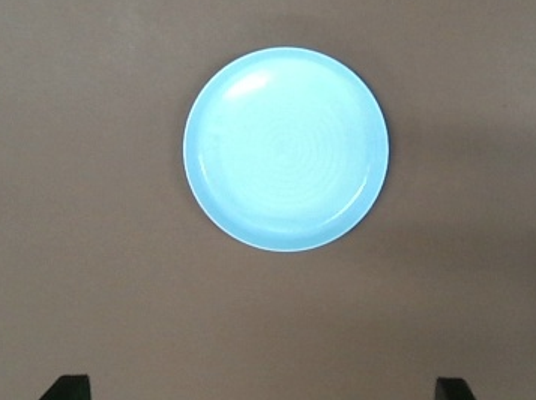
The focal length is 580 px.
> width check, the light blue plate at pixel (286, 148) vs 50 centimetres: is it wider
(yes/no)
No
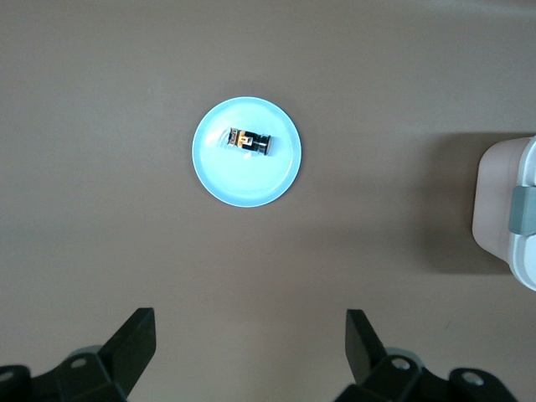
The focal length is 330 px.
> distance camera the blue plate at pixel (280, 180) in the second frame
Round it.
57 centimetres
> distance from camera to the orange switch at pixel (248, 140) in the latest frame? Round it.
53 centimetres
